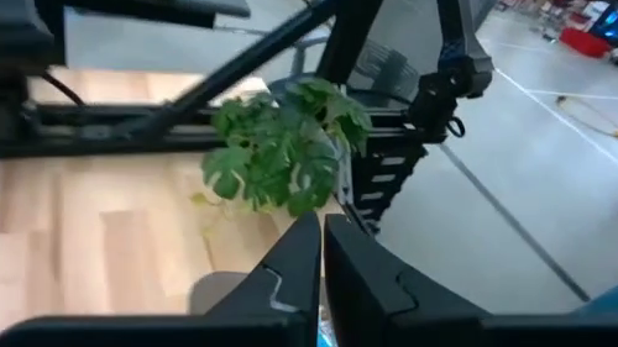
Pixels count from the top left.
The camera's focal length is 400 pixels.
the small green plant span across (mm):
144
